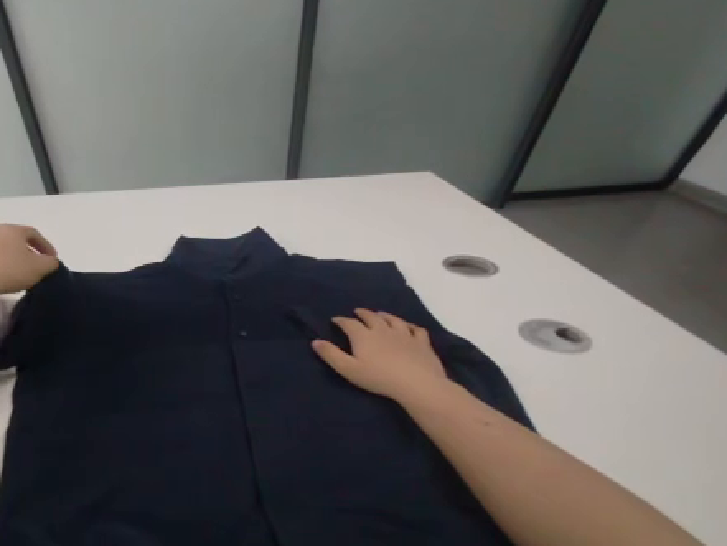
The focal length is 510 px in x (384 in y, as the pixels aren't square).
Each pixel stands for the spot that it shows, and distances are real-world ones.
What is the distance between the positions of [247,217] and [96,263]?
26.1 cm

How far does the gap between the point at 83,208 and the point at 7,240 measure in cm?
48.8

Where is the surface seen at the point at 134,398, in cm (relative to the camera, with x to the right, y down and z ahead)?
(-20.5, 15.4, 42.8)

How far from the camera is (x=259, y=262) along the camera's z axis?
0.673 m

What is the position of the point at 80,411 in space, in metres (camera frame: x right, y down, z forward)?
(-0.248, 0.165, 0.403)

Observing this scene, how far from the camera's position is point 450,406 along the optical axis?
0.449m

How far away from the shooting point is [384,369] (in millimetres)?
492

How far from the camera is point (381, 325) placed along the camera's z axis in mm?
558

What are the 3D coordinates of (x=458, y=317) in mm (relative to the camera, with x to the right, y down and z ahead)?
(99, 68, 640)

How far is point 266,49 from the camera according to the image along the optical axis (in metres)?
1.799

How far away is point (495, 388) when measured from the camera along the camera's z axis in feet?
1.739

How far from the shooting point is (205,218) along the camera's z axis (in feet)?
2.531

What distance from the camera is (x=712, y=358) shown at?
0.643 meters

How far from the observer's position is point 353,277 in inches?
26.33
